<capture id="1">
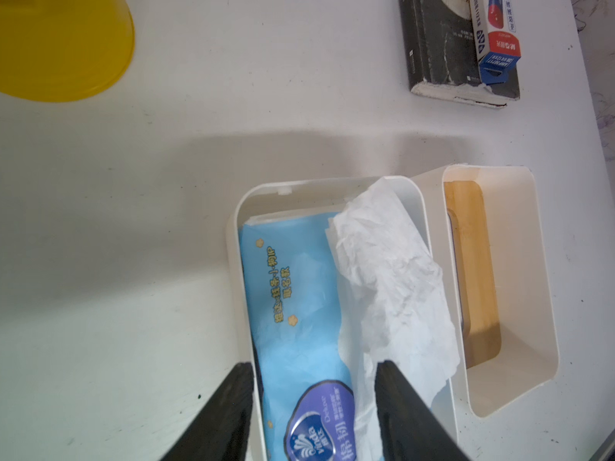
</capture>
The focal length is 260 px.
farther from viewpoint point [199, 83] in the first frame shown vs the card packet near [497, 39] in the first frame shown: card packet near [497, 39] in the first frame shown
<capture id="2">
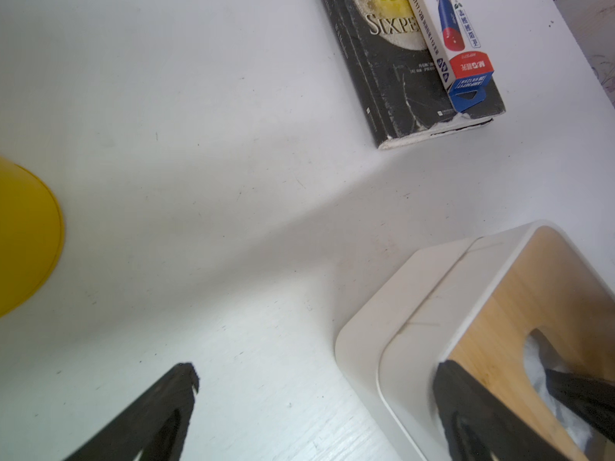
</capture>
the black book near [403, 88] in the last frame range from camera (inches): 9.0
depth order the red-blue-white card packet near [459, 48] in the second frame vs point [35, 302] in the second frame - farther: red-blue-white card packet near [459, 48] in the second frame
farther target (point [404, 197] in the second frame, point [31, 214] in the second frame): point [404, 197] in the second frame
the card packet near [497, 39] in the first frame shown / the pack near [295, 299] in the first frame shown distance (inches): 12.6
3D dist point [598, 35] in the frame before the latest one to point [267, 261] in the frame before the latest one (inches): 28.5
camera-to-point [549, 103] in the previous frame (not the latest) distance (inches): 13.8
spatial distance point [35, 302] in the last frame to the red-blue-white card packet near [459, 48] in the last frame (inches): 14.2
